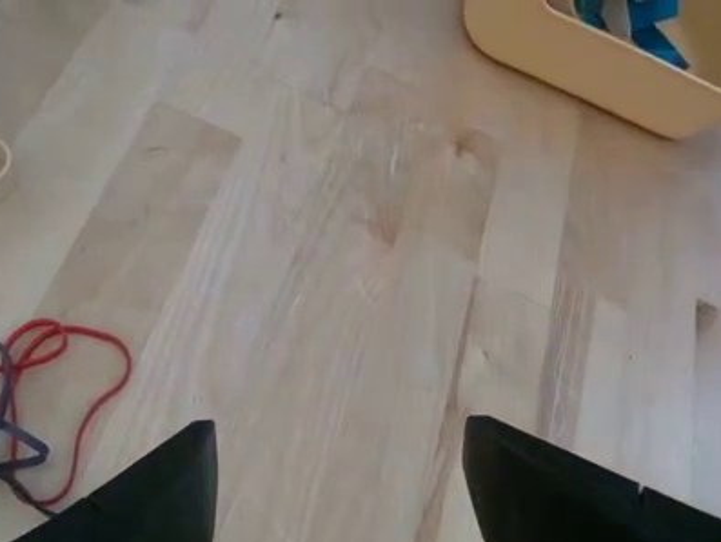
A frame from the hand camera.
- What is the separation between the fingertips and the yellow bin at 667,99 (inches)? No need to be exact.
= 15
